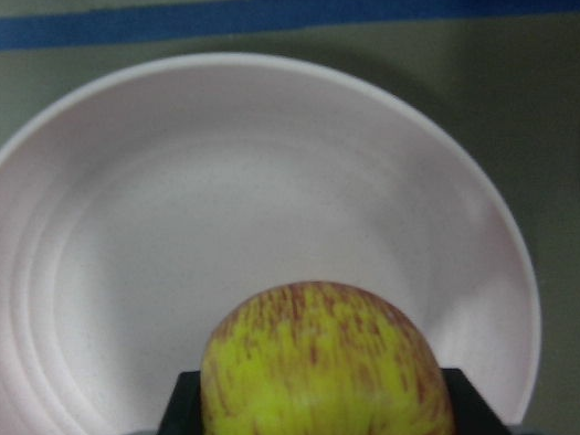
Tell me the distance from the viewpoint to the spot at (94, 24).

6.3 inches

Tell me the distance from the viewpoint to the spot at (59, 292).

7.2 inches

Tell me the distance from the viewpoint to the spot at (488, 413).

4.9 inches

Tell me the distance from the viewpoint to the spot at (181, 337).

7.6 inches

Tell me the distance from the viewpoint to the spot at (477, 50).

6.4 inches

